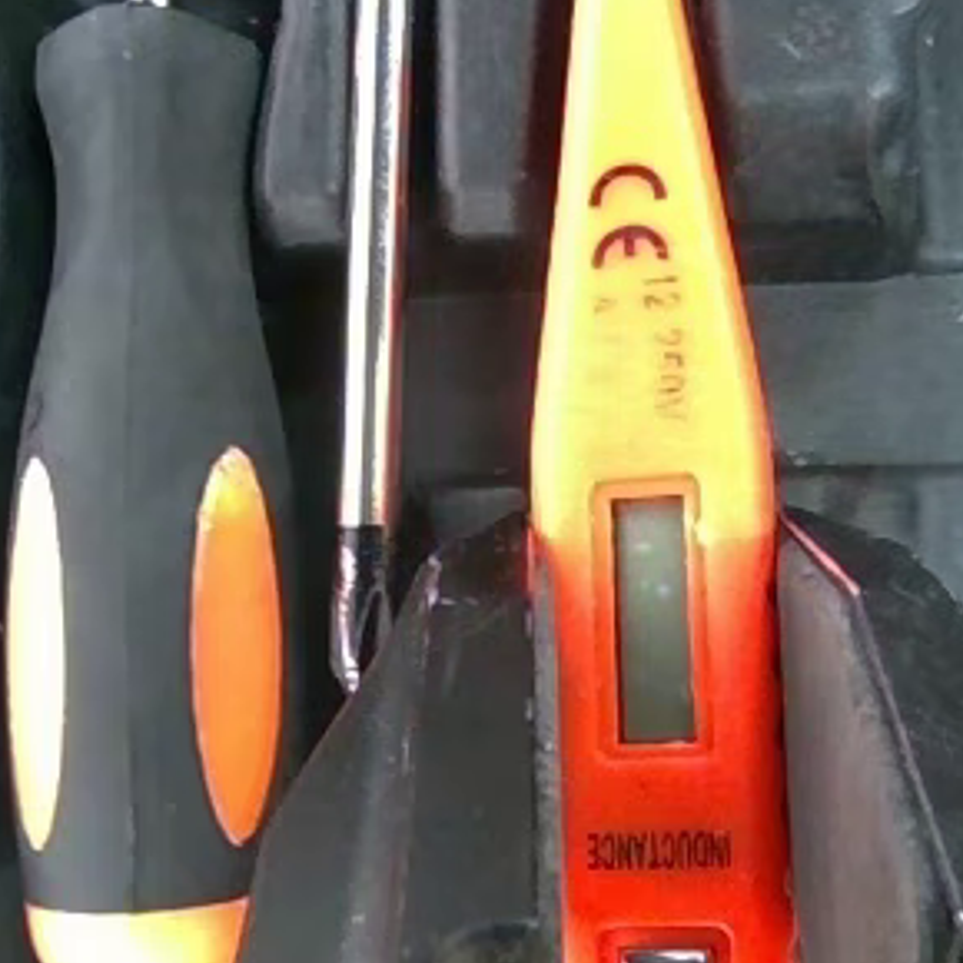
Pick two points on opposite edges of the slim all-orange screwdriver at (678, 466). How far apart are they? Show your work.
Physical span ≈ 1.6 cm
Edge pixels: (534, 472), (769, 463)
Span in pixels = √((769 − 534)² + (472 − 463)²) = 235 px
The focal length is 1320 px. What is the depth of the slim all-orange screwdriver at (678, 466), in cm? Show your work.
Distance from the camera = focal length × physical span ÷ span in pixels = 1320 × 1.6 ÷ 235 = 9.0 cm
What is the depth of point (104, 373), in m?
0.106
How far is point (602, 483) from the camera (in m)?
0.090
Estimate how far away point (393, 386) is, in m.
0.109
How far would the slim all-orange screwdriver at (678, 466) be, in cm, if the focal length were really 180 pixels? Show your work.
Distance from the camera = focal length × physical span ÷ span in pixels = 180 × 1.6 ÷ 235 = 1.2 cm
